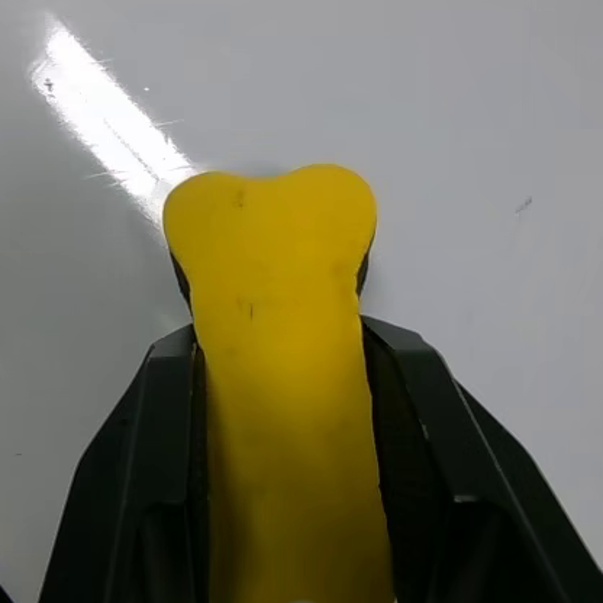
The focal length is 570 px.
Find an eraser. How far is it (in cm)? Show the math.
Position in the image: (277, 380)
Endpoints: (267, 178), (295, 602)
Size in the image = √((295 − 267)² + (602 − 178)²) = 425 px
Actual size ≈ 6.3 cm
Distance = focal length × actual size / size in the image = 570 × 6.3 / 425 = 8.4 cm
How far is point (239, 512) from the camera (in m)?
0.079
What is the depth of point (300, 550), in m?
0.077
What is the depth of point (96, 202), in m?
0.119
